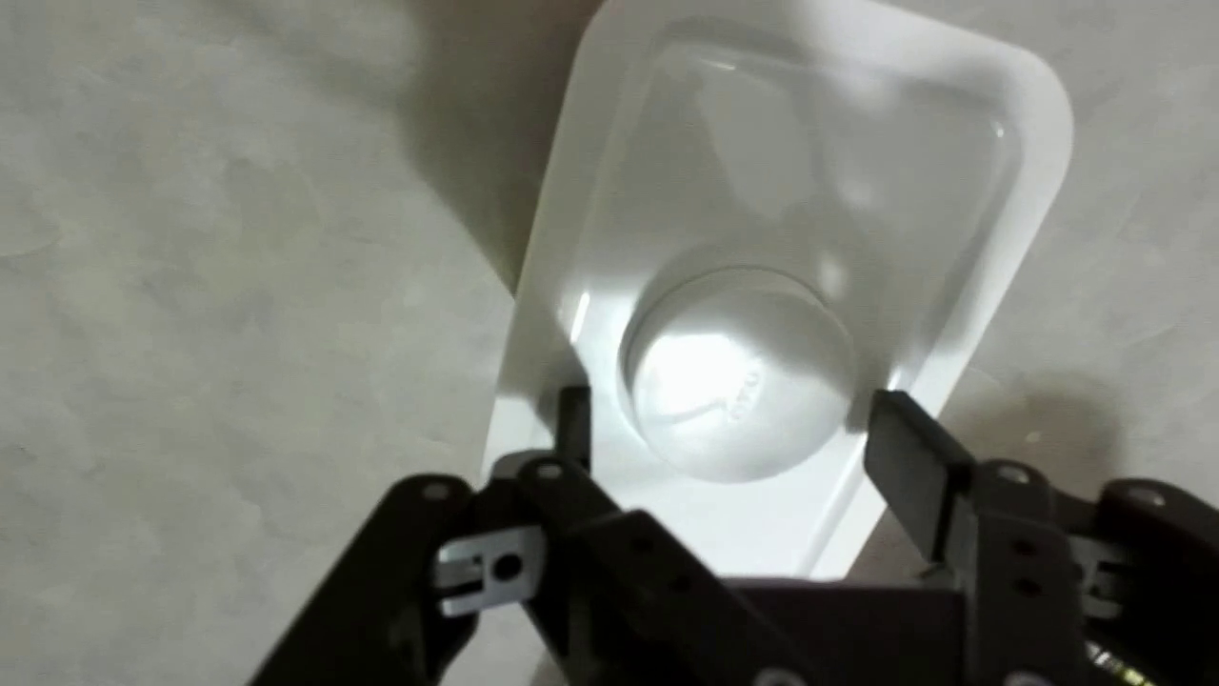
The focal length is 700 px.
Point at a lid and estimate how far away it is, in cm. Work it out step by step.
Pixel: (751, 315)
Edge pixels: (632, 422), (845, 328)
Apparent size = sqrt((845 - 632)^2 + (422 - 328)^2) = 233 px
Actual size ≈ 5.2 cm
Depth = focal length * actual size / apparent size = 700 * 5.2 / 233 = 15.6 cm
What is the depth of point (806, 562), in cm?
19.5
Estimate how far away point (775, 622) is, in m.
0.088
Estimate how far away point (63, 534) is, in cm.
37.3
